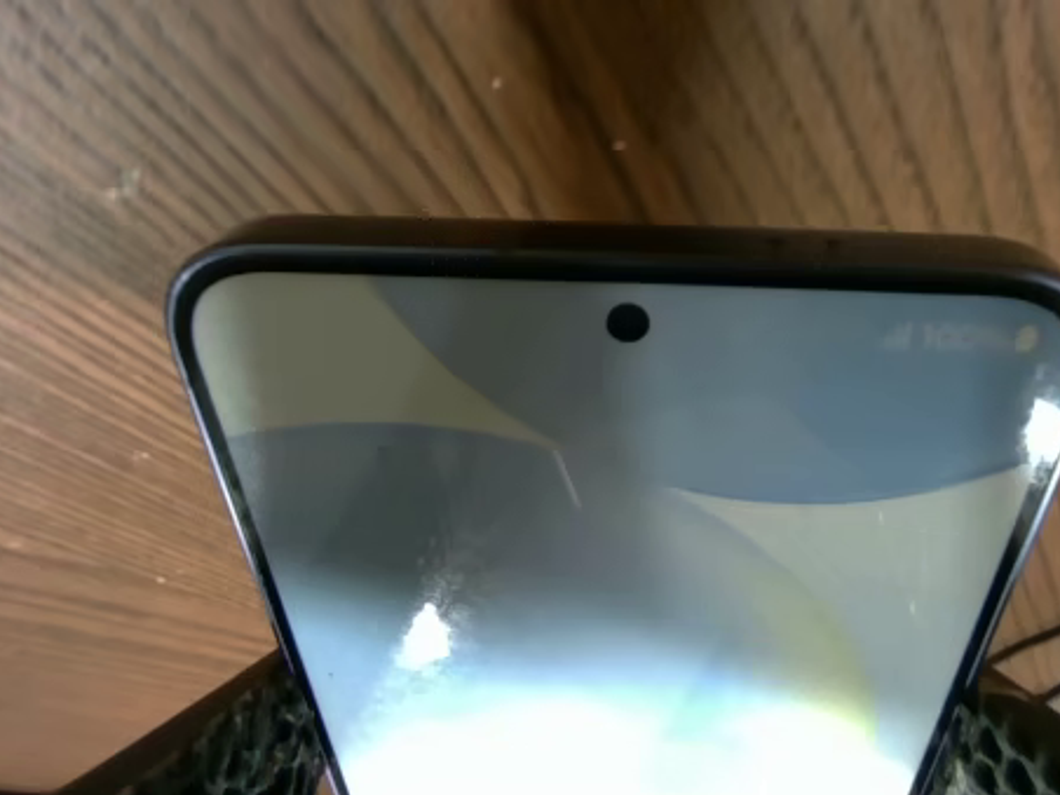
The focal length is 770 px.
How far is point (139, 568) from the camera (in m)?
0.188
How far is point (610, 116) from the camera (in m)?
0.106
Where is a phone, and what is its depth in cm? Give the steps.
Position in the image: (636, 467)
Edges: (238, 528), (1031, 541)
Span in the image = √((1031 − 238)² + (541 − 528)²) = 793 px
Real span ≈ 7.6 cm
Distance = focal length × real span ÷ span in the image = 770 × 7.6 ÷ 793 = 7.4 cm
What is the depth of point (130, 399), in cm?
13.9
